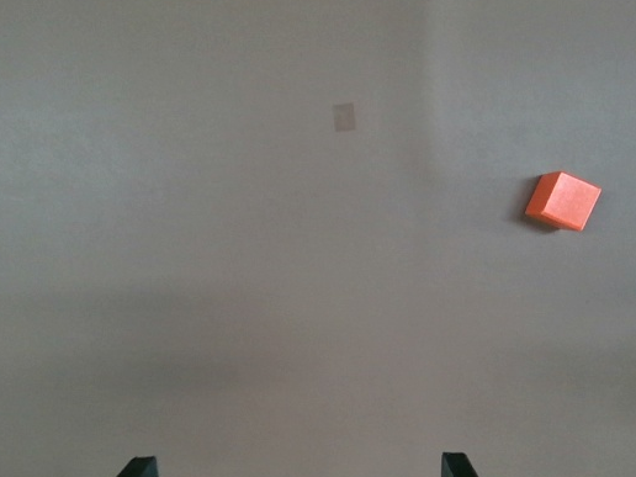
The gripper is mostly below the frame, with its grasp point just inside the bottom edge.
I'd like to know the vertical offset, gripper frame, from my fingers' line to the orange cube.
up 11.9cm
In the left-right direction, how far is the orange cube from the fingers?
right 25.0cm
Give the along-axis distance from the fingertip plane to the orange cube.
34.6cm
